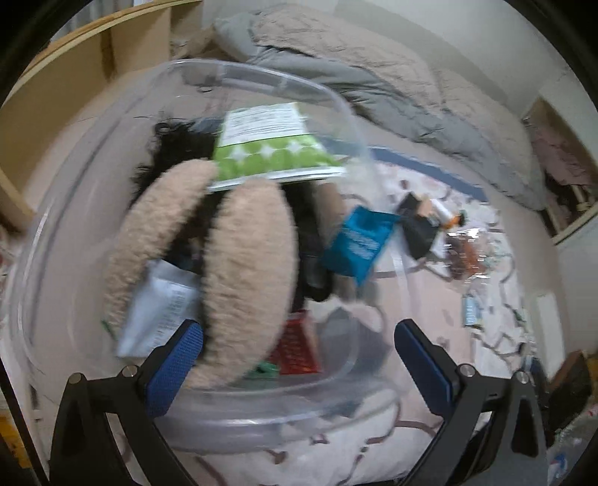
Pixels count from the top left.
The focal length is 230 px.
From where the picture was taken, pixel 141,142 is about 0.360m away.
Along the camera's viewing axis, pixel 195,204 is 0.111m out.
Between pixel 416,193 and pixel 455,120, the one lying at greater depth is pixel 455,120.
Of pixel 402,166 and pixel 266,334, the shallower in depth is pixel 266,334.
The z-distance from the camera to pixel 392,227 is 0.159m.
